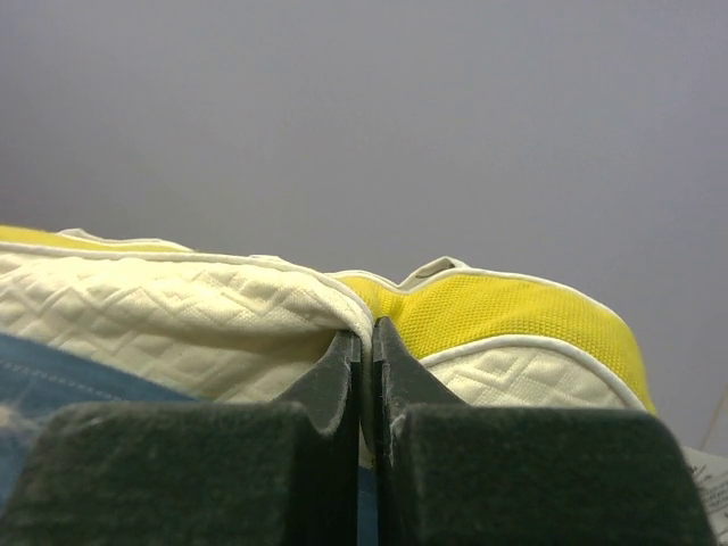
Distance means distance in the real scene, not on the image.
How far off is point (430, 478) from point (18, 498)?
0.095 feet

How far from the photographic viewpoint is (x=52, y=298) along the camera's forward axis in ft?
0.487

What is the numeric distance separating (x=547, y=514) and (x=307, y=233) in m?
0.620

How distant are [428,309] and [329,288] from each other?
4.0cm

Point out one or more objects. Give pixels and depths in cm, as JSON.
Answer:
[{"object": "cream pillow", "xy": [182, 319], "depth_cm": 14.5}]

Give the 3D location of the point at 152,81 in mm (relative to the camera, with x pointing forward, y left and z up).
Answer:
(579, 286, 259)

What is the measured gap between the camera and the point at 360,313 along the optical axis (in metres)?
0.136

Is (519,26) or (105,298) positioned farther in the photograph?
(519,26)

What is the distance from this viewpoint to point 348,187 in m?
0.604

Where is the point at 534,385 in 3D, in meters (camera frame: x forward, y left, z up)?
(0.135, -0.049, -0.032)

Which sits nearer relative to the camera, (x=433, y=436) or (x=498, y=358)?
(x=433, y=436)

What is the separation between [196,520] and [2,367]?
5.80 inches

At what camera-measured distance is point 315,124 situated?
577 mm

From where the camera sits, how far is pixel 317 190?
24.04 inches

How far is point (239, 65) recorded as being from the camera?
56.0 centimetres

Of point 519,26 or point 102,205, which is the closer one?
point 519,26

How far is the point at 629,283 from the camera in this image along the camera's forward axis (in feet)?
2.028

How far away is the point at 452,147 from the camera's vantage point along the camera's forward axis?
570 millimetres
